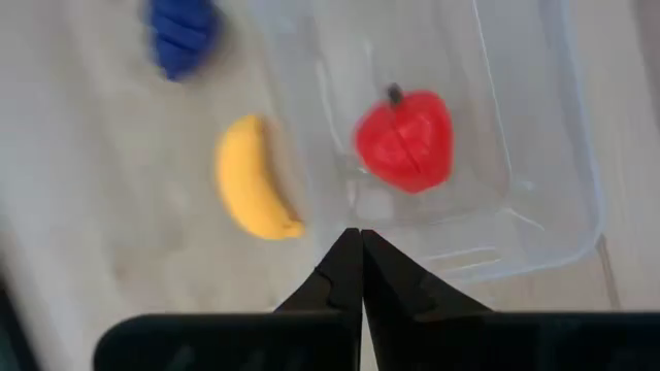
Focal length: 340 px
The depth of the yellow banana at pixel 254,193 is 0.221 meters.
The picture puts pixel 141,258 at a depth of 0.282 meters.
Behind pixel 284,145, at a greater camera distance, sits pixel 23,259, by 0.056 meters.
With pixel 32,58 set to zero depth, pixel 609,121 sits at -0.065 meters.
